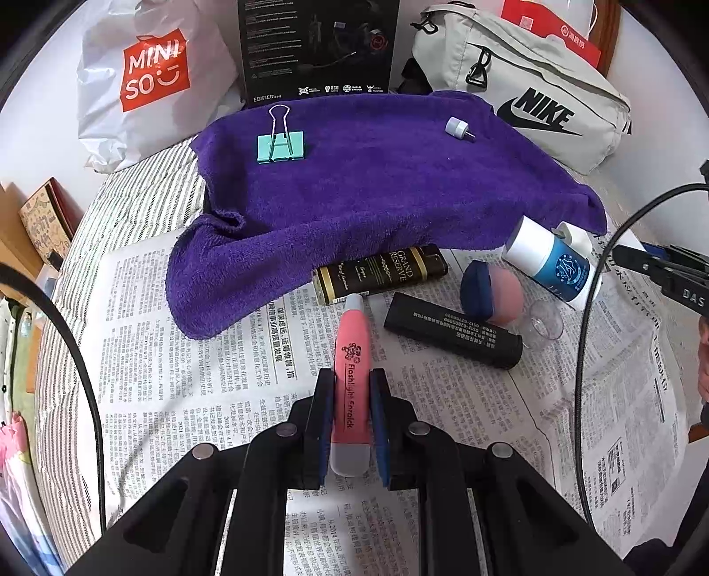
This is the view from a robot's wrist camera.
Checking the purple towel against the gold-black lighter, the one with less depth is the gold-black lighter.
Of the pink flashlight earpick and the blue-white bottle, the one farther from the camera is the blue-white bottle.
The camera is separated from the newspaper by 13.1 cm.
The range from the camera to the pink-blue sponge is 13.6 cm.
The camera sees the black tube at a depth of 13.2 cm.
